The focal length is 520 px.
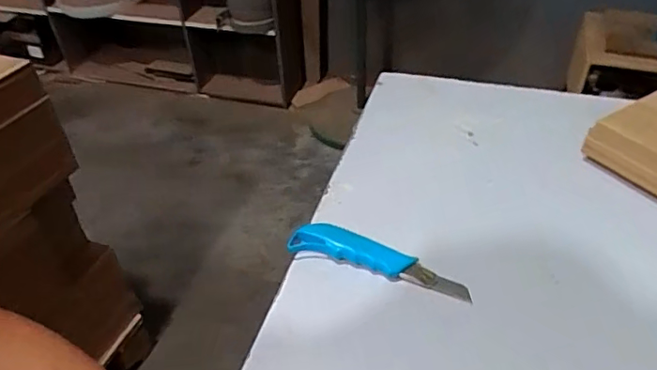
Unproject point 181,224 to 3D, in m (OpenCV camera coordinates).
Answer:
(-0.547, 0.149, 1.954)

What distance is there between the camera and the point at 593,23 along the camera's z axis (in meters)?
2.01

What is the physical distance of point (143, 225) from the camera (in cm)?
196.9

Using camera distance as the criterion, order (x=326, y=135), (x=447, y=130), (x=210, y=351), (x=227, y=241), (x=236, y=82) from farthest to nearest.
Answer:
(x=236, y=82) → (x=326, y=135) → (x=227, y=241) → (x=210, y=351) → (x=447, y=130)

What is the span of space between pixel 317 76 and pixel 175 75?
66.9cm

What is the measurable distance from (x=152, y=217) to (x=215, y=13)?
832mm

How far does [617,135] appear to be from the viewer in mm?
601

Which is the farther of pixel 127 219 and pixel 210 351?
pixel 127 219

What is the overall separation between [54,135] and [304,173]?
1.12m

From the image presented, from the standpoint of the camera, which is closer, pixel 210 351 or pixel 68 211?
pixel 68 211

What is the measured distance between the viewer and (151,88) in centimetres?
255.9

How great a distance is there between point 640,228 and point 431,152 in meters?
0.24

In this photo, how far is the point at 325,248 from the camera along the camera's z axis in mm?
542

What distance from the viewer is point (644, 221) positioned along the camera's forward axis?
1.851 feet

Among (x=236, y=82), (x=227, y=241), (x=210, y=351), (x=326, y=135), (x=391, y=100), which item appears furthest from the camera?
(x=236, y=82)

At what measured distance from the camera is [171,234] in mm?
1916

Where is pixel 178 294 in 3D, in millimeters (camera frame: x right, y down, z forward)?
(-492, 359, 1724)

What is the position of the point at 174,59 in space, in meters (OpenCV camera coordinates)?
(-0.715, -0.580, 2.430)

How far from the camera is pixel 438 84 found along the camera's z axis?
31.92 inches

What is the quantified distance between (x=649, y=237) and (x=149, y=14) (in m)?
2.16

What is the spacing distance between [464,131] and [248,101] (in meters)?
1.84

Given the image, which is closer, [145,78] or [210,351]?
[210,351]

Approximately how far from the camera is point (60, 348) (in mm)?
349
